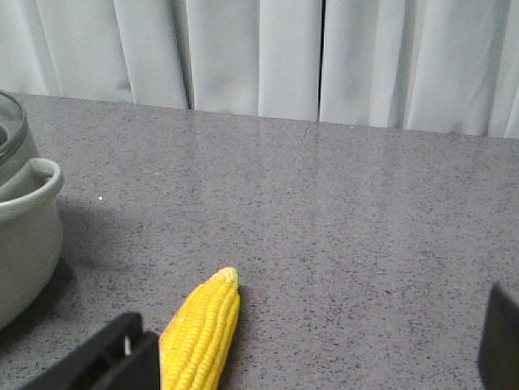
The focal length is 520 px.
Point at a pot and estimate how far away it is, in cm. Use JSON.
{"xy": [16, 227], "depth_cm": 37.2}
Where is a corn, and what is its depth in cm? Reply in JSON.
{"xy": [195, 341], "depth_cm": 34.5}
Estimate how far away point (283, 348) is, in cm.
40.2
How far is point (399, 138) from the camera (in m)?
0.736
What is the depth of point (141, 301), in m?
0.441
